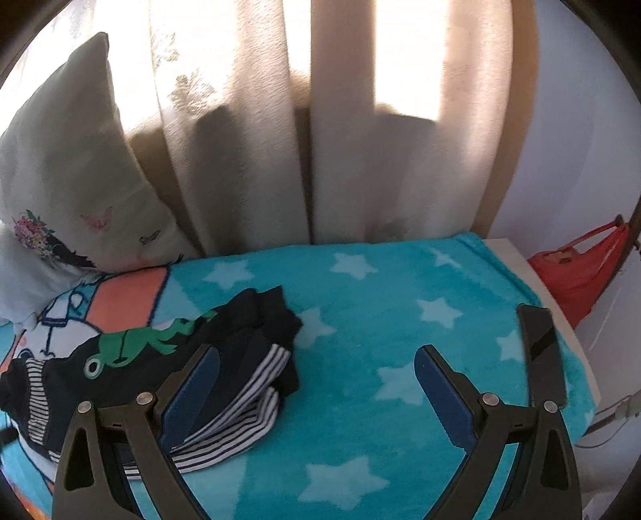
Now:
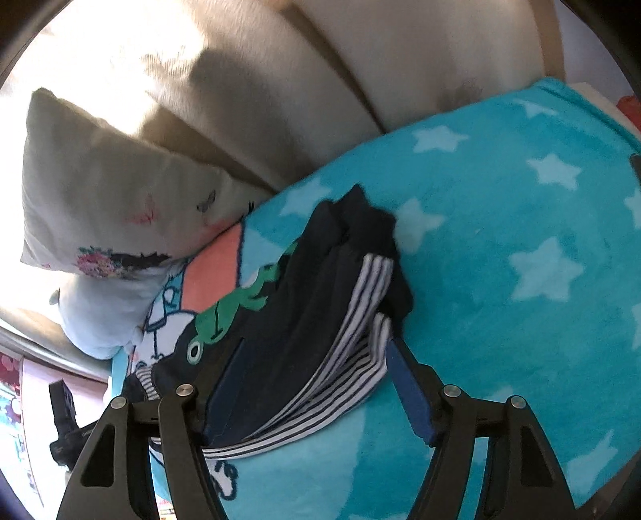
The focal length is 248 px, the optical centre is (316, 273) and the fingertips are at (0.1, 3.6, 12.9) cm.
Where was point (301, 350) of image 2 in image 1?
[208, 398]
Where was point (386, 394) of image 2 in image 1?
[264, 448]
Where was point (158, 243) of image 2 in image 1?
[94, 250]
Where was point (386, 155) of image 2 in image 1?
[306, 265]
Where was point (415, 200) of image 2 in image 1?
[317, 309]
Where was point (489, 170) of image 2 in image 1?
[383, 301]
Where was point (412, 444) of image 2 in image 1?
[287, 488]
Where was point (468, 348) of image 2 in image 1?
[334, 425]
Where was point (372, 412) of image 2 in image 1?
[252, 460]
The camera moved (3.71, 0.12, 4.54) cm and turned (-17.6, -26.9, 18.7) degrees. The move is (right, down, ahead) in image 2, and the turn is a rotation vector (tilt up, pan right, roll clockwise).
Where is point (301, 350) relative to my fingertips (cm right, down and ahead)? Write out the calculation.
Same point in image 1: (208, 398)
Lens distortion: too large to triangulate
Estimated depth ≈ 14.3 cm
Right of the camera ≈ -0.9 cm
Down from the camera ≈ 4.6 cm
From the fingertips = (right, down, depth) - fingertips = (-0.9, 4.6, 14.3) - (0.1, 3.6, 12.9) = (-1.0, 1.0, 1.4) cm
Between the fingers? maybe
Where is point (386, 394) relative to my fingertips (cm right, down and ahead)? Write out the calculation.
Same point in image 1: (264, 448)
Lens distortion: too large to triangulate
Estimated depth ≈ 14.5 cm
Right of the camera ≈ 4.6 cm
Down from the camera ≈ 8.0 cm
From the fingertips = (right, down, depth) - fingertips = (4.6, 8.0, 14.5) - (0.1, 3.6, 12.9) = (4.5, 4.4, 1.6) cm
Between the fingers? no
